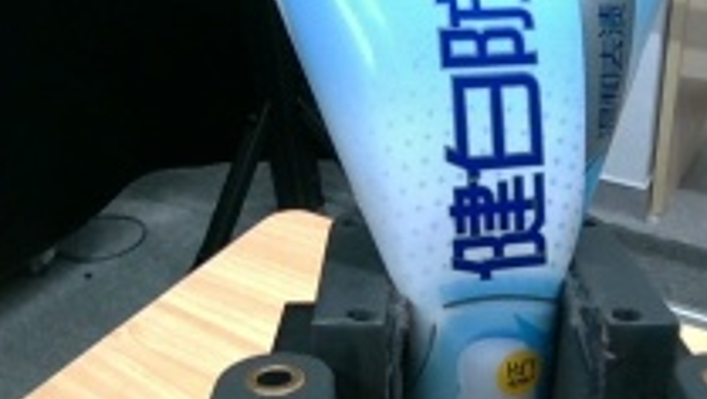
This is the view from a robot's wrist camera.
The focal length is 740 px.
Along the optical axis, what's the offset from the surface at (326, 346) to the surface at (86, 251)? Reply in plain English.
It's 1655 millimeters deeper.

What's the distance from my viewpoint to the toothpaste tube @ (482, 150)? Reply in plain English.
It's about 78 millimeters away.

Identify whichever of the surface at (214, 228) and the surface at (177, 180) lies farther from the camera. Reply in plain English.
My answer is the surface at (177, 180).

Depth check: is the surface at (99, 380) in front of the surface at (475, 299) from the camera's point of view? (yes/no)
No.

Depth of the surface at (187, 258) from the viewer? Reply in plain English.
It's roughly 1671 millimeters from the lens.

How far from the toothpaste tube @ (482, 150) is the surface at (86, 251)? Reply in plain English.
Roughly 1772 millimeters in a straight line.

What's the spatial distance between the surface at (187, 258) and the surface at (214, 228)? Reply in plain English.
The distance is about 148 millimeters.

